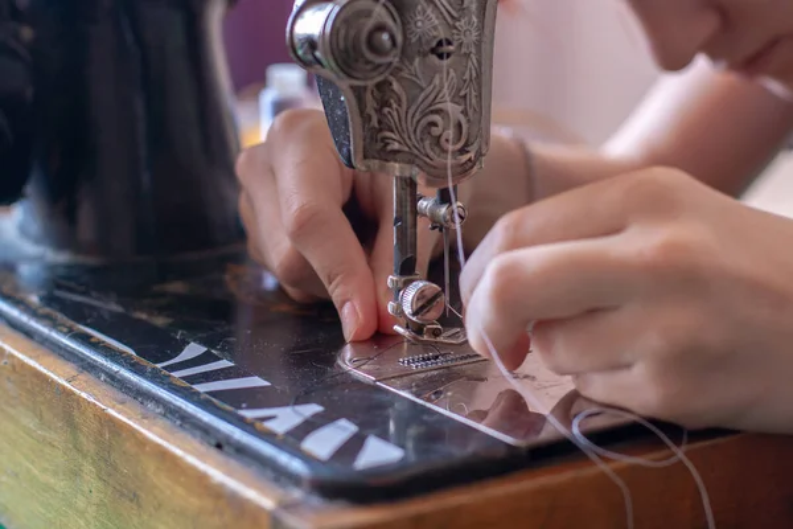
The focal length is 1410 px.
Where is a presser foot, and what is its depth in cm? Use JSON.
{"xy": [434, 335], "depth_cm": 39.6}
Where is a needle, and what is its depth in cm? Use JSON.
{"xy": [447, 266], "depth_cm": 39.8}
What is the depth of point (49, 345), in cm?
41.8
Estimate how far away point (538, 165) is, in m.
0.541
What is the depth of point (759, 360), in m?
0.334
